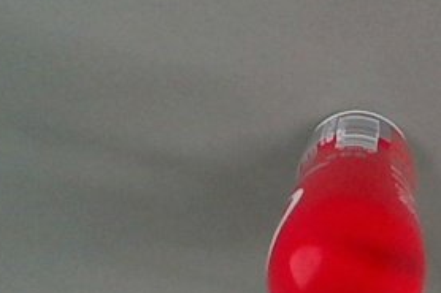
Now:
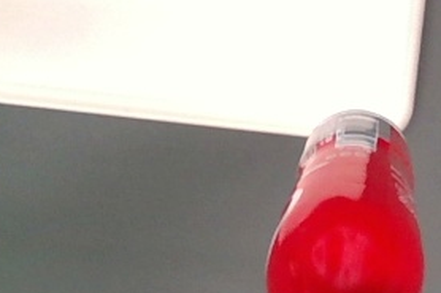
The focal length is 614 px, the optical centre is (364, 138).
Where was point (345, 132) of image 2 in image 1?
moved
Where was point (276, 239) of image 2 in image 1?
moved
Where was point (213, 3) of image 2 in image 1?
out of view
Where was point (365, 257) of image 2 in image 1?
moved
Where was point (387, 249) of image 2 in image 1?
moved
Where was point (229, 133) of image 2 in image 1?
out of view
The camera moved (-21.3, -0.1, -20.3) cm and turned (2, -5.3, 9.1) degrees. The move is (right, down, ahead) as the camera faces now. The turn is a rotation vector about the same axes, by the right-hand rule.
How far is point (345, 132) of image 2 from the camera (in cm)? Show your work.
Same point in image 1: it moved, so can't triangulate
Depth by eye ≈ 26.8 cm
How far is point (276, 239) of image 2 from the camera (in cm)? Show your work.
Same point in image 1: it moved, so can't triangulate
Depth by eye ≈ 19.3 cm
